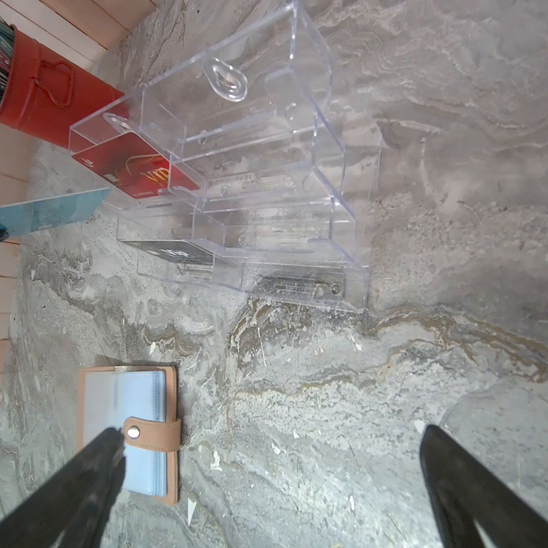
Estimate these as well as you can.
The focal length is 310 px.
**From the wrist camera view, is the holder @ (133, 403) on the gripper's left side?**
Yes

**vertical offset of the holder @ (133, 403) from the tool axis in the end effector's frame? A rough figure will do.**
Down by 15 centimetres.

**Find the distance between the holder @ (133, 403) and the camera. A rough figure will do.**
29 centimetres.

